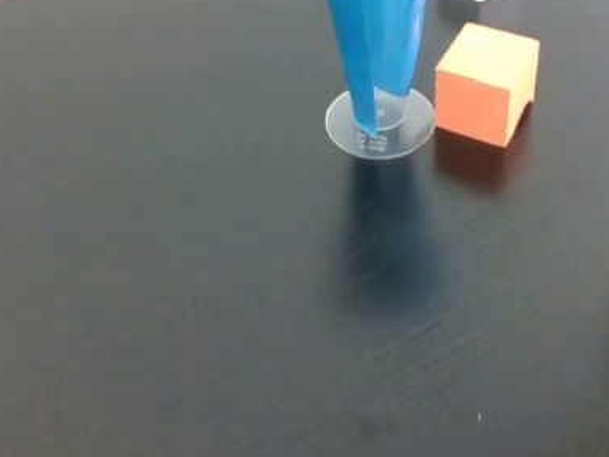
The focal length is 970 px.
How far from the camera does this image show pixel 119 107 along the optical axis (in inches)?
18.70

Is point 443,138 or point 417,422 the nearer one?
point 417,422

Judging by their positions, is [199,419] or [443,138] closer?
[199,419]

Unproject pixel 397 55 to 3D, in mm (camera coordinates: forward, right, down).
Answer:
(400, 38, -72)

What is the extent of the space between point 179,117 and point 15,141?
7.7 cm

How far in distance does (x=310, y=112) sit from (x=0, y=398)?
0.618 ft

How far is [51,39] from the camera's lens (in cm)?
52.1

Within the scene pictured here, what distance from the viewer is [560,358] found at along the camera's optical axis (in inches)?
13.82

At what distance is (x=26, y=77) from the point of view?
49.9 centimetres

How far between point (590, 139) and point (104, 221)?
0.708 feet

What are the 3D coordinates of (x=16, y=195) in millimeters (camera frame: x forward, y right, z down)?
(438, -128, -15)

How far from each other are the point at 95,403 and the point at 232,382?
0.163 feet

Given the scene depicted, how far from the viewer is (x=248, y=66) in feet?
1.604

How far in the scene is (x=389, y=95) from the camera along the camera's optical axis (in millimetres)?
419

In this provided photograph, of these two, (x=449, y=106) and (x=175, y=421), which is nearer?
(x=175, y=421)

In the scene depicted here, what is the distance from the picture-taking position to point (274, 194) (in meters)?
0.423

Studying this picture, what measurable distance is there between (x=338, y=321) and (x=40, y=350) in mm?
113

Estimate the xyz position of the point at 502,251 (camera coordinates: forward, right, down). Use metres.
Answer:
(0.388, 0.080, 0.009)

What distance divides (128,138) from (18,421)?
0.152 m

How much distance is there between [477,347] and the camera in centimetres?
35.8

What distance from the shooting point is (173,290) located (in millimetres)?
391
